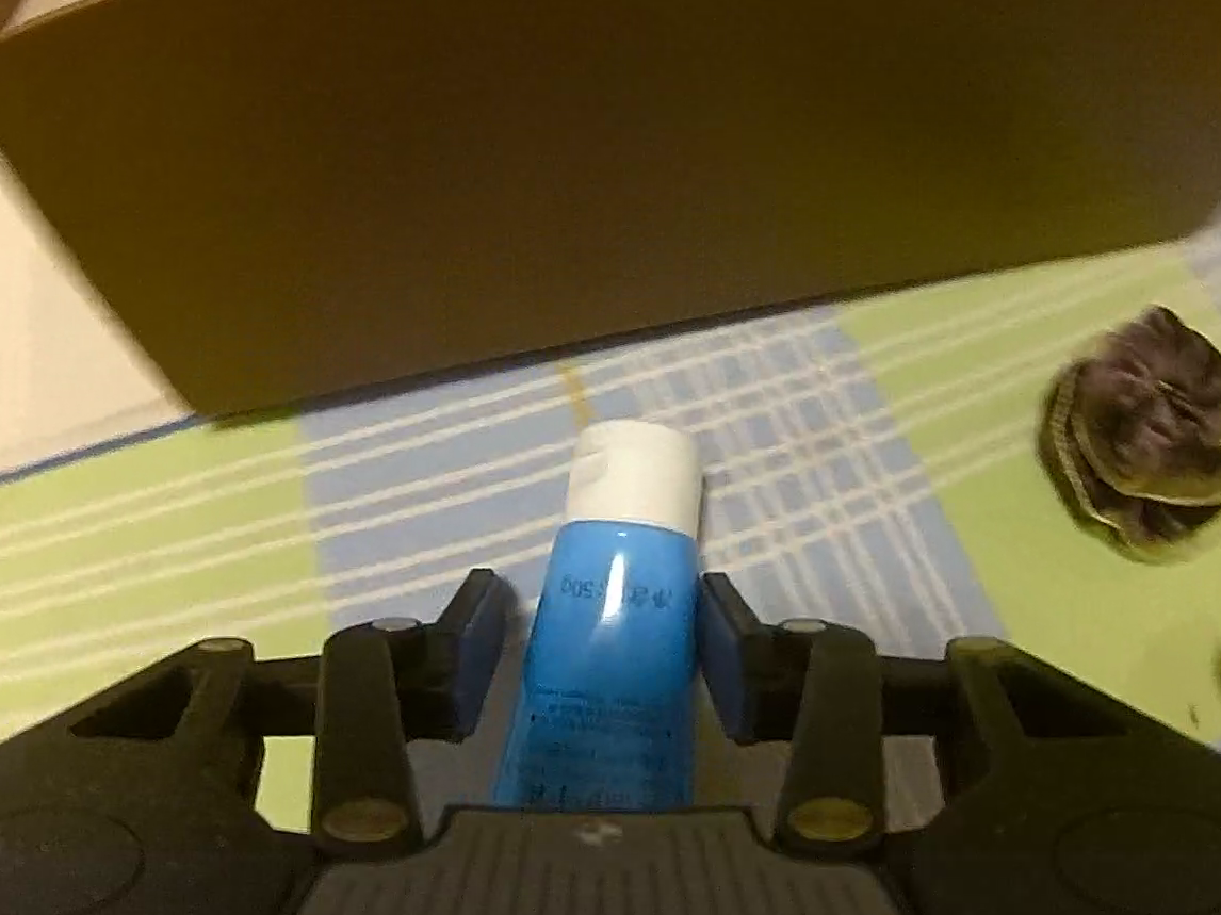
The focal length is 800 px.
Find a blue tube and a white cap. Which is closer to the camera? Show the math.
Blue tube: pixel (602, 731), depth ≈ 12.7 cm
White cap: pixel (632, 471), depth ≈ 15.3 cm
Comparison: 12.7 < 15.3
Closer to the camera: blue tube
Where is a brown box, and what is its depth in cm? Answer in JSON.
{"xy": [365, 58], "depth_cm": 10.6}
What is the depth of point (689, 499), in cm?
15.6
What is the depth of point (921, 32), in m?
0.12
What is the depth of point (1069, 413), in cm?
17.8
